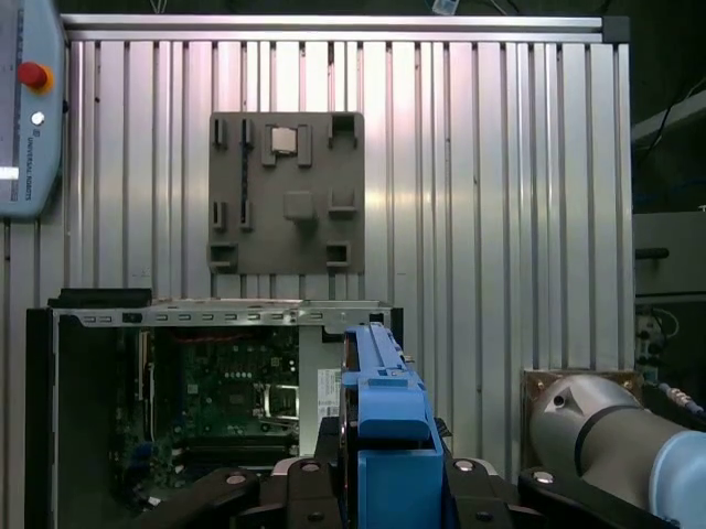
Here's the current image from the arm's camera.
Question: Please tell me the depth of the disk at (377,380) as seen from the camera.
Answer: Looks like 13.0 cm.

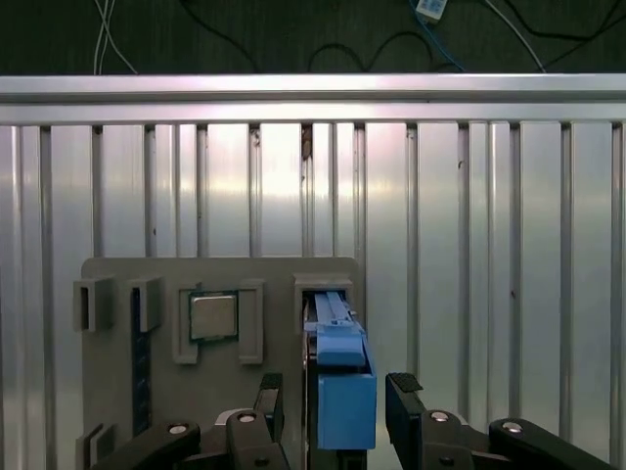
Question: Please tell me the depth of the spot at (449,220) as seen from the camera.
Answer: Looks like 29.7 cm.

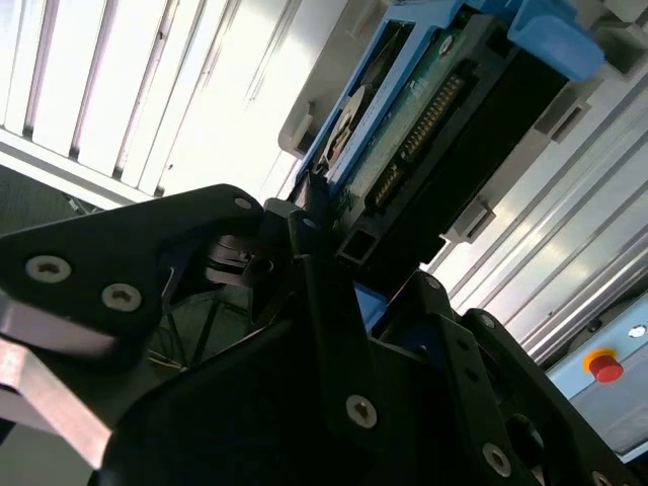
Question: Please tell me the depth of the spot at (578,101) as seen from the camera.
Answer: Looks like 31.1 cm.

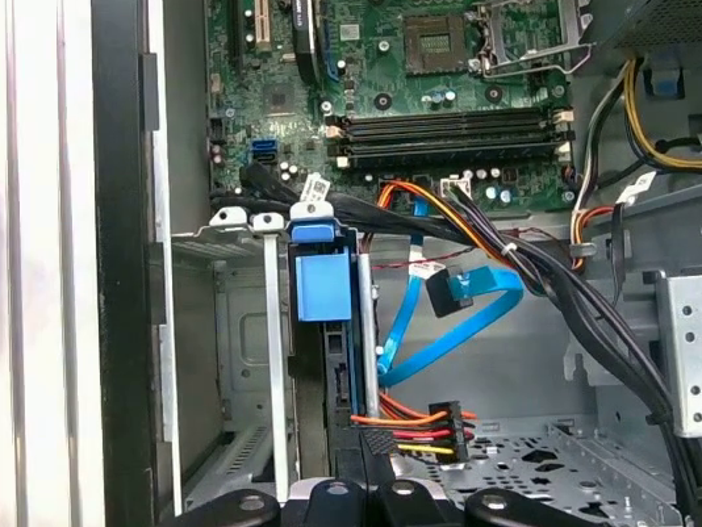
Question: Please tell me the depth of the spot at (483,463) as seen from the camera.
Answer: Looks like 31.3 cm.

